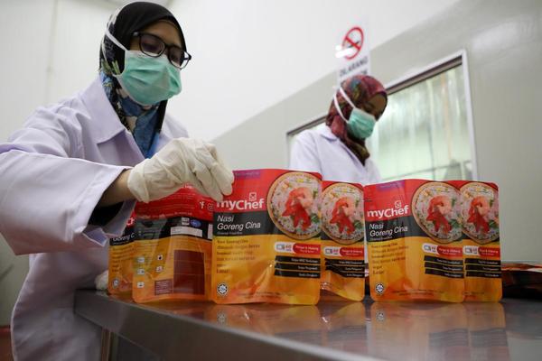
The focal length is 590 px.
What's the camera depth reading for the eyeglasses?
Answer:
131.3 cm.
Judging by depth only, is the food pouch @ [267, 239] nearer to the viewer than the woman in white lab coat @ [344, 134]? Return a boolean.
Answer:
True
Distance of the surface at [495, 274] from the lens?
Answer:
95.9 cm.
